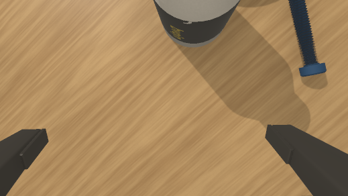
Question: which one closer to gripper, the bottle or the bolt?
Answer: bottle

